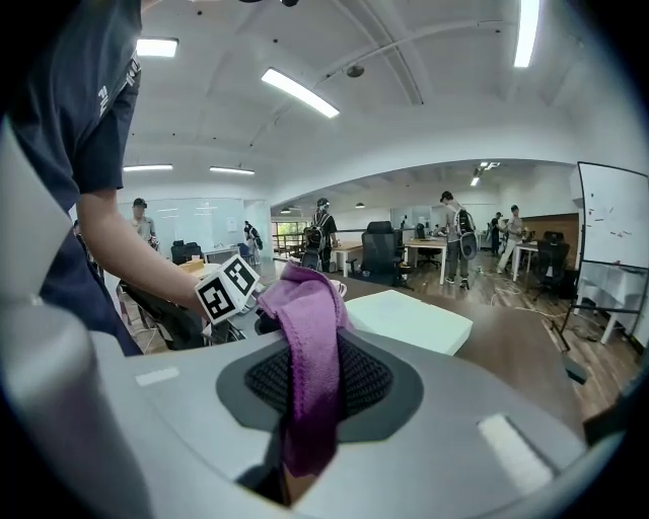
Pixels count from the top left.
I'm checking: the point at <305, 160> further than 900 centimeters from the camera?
No.
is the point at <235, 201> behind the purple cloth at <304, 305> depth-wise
Yes.
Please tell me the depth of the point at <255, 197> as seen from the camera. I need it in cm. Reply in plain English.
In camera coordinates, the point at <255, 197> has a depth of 515.3 centimeters.
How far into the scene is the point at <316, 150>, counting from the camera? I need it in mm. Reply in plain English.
The point at <316, 150> lies at roughly 3741 millimeters from the camera.
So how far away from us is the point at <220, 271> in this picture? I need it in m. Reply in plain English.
The point at <220, 271> is at a depth of 0.189 meters.
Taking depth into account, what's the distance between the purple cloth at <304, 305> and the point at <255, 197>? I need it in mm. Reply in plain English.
The direct distance between the purple cloth at <304, 305> and the point at <255, 197> works out to 6022 millimeters.
